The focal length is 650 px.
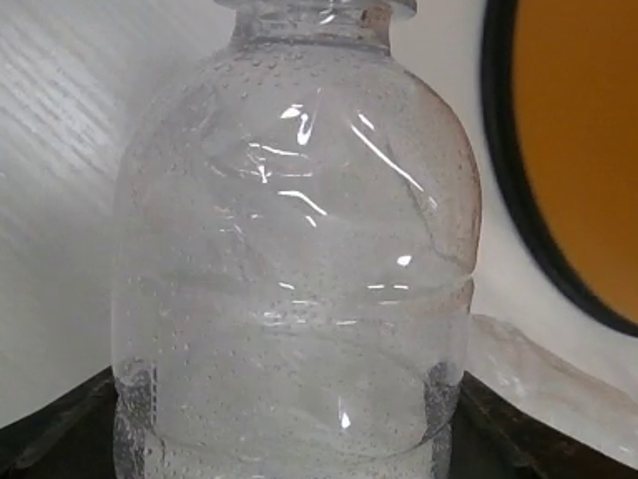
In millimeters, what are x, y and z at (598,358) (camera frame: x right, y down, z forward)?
(121, 52, 278)

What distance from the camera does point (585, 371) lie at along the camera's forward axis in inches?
10.85

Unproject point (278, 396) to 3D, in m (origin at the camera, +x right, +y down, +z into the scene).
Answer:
(-0.007, 0.026, 0.106)

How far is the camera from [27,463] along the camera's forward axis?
0.281 ft

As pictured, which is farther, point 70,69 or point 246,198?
point 70,69

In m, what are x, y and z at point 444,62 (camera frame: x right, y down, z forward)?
(0.046, -0.064, 0.246)

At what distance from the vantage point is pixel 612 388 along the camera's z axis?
0.281 m

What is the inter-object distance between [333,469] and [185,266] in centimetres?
4.2

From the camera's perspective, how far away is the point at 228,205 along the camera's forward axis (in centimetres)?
10.5

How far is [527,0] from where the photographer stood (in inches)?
9.53

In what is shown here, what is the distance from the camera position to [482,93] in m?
0.253

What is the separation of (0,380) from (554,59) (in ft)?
0.683

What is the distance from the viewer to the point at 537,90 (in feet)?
0.773

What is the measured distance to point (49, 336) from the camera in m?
0.198

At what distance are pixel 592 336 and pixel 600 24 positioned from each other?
130mm

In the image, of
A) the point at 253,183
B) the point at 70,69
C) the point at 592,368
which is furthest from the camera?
the point at 592,368

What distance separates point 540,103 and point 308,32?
5.83 inches

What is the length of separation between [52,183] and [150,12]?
0.061 metres

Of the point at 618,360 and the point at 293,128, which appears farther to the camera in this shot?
the point at 618,360

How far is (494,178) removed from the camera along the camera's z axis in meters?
0.256

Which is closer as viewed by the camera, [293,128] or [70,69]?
[293,128]

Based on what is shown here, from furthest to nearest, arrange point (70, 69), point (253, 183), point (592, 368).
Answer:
point (592, 368)
point (70, 69)
point (253, 183)

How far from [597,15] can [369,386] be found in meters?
0.161
